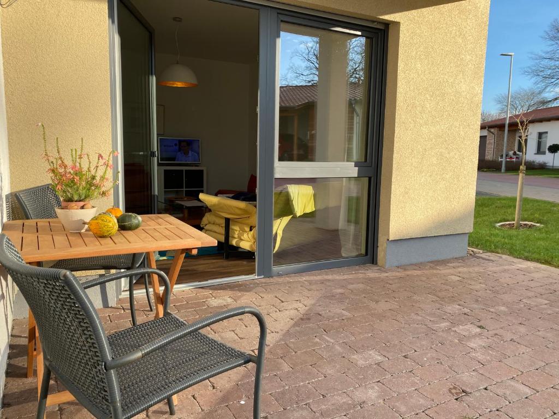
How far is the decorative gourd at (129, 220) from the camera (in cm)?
233.6
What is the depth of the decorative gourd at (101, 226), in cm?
212.9
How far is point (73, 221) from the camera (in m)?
2.23
